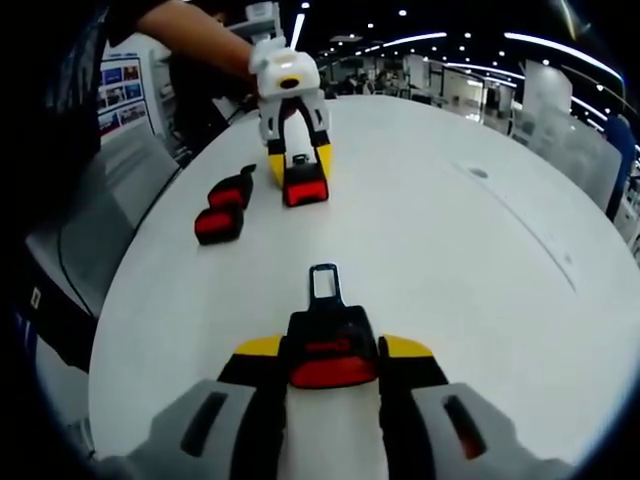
Which sits in front relative to the camera, the spot at (243, 354) or the spot at (332, 302)? Reply in plain English.

Of the two, the spot at (243, 354) and the spot at (332, 302), the one nearest the camera is the spot at (243, 354).

the spot at (327, 125) further from lens than the spot at (376, 240)

yes

How do the spot at (421, 167) and the spot at (463, 271) compare, which is closer to the camera? Reply in plain English.

Depth-wise, of the spot at (421, 167) and the spot at (463, 271), the nearer is the spot at (463, 271).

how far is it the spot at (421, 167) to the spot at (463, 271)
I need it in mm. Reply in plain English.

The distance from the spot at (421, 167) to the spot at (463, 271) is 210 millimetres.

